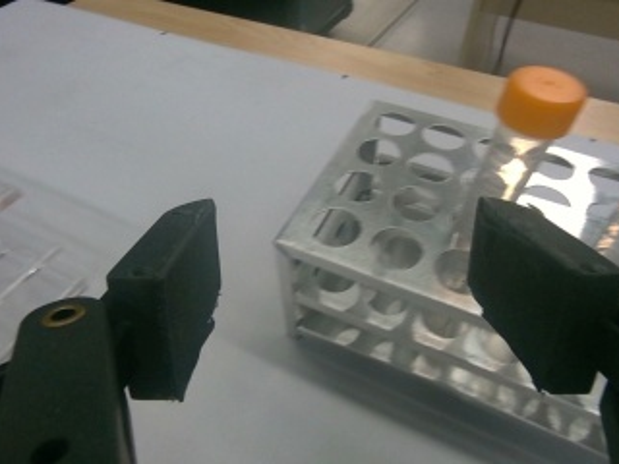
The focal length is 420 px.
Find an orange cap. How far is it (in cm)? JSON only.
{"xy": [544, 91], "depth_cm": 11.0}
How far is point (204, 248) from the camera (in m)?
0.090
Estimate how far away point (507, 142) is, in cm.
12.3
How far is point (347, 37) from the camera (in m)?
1.970
